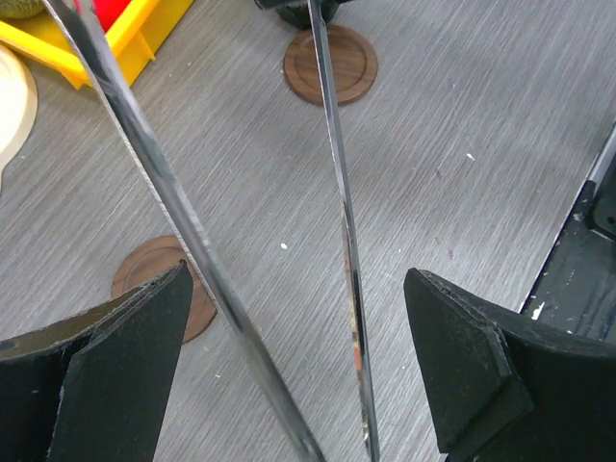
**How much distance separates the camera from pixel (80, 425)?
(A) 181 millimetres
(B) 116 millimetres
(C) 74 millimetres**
(C) 74 millimetres

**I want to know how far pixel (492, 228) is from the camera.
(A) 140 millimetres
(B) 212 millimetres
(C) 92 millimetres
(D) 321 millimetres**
(D) 321 millimetres

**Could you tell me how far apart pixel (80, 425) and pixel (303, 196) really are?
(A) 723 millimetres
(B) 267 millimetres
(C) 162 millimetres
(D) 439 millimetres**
(B) 267 millimetres

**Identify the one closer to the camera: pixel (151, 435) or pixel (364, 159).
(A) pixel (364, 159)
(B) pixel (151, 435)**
(B) pixel (151, 435)

